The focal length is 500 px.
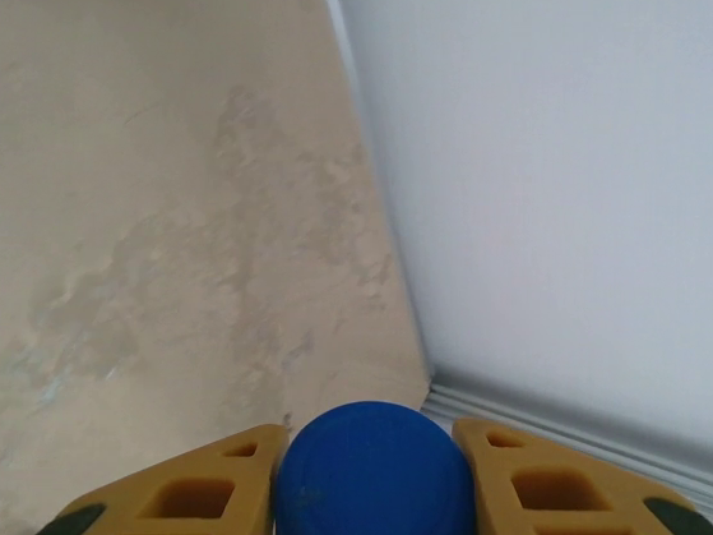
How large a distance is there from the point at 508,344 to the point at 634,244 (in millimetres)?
310

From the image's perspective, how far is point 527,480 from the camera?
0.071 meters

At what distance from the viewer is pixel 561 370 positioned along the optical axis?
0.836m

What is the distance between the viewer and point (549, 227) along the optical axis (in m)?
0.652

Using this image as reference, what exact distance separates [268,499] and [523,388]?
93.0cm

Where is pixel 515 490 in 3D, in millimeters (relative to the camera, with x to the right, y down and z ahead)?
(22, 31, 68)

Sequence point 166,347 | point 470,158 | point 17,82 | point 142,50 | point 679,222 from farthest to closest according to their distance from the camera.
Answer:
point 470,158 > point 679,222 > point 166,347 > point 142,50 > point 17,82

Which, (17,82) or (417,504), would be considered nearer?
(417,504)

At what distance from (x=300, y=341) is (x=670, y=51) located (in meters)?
0.463

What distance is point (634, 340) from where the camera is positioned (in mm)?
705

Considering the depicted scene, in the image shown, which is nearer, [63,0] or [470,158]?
[63,0]

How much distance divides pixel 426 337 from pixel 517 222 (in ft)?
1.192

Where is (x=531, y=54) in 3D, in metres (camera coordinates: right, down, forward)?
(0.184, -0.224, 0.514)

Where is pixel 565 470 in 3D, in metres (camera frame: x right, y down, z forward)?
(0.030, 0.029, 0.070)

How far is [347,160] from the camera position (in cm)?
57.0

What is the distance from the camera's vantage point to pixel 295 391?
1.852 feet

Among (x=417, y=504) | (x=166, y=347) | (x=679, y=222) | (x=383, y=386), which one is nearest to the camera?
(x=417, y=504)

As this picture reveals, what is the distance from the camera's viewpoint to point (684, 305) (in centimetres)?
62.4

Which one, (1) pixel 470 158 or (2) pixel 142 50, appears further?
(1) pixel 470 158

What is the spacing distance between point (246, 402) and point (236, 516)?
0.453 m

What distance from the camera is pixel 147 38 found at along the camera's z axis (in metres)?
0.343

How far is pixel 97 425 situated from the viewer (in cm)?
36.5
